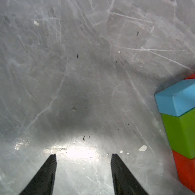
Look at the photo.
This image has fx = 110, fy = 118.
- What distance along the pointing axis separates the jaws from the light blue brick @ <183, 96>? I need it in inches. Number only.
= 2.5
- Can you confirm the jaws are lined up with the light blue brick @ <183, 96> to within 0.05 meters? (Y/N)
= N
